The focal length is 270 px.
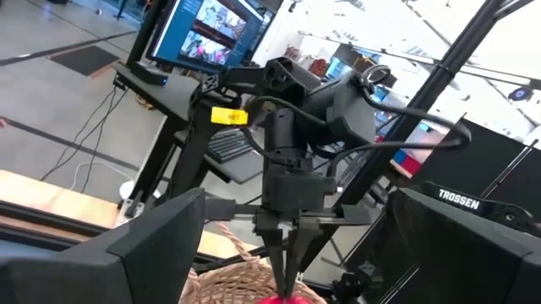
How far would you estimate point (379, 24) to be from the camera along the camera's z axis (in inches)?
176.16

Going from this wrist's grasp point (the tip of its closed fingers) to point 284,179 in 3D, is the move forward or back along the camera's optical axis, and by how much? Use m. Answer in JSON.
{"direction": "forward", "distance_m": 0.167}

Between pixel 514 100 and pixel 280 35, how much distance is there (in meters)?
3.880

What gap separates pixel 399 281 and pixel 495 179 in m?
1.018

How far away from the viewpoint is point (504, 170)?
5.887 feet

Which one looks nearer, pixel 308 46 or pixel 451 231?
pixel 451 231

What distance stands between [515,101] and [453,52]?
184.91 inches

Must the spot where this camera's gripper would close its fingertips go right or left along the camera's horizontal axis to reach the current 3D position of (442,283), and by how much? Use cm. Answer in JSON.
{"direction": "right", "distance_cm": 3.9}

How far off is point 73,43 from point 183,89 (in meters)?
3.490

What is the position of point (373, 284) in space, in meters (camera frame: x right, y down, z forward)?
(0.298, 0.385, 0.806)

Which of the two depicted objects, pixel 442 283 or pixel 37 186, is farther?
pixel 37 186

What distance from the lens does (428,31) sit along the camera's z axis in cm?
416.1

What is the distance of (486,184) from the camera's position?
6.071ft

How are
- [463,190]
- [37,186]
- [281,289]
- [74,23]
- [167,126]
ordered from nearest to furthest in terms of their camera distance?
[281,289] → [37,186] → [167,126] → [463,190] → [74,23]

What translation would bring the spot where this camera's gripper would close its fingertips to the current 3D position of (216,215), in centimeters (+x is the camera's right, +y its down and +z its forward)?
(-6.7, 4.3, 16.9)

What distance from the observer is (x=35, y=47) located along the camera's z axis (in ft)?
10.202

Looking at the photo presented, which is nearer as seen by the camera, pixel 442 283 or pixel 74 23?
pixel 442 283

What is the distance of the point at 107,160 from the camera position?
223.5 centimetres

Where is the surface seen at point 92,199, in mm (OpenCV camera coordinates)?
(-451, 113, 678)

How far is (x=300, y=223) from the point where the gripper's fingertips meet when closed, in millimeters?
184

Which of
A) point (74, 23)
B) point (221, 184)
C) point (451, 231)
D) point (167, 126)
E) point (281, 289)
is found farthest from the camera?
point (74, 23)

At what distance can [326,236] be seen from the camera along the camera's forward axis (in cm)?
65.6

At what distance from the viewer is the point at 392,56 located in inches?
182.09

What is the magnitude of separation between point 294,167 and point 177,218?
0.217 meters

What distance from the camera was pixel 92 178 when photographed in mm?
1978

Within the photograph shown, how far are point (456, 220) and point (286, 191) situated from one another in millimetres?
208

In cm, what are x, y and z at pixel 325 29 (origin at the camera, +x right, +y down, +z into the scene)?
(94.1, -224.3, 489.8)
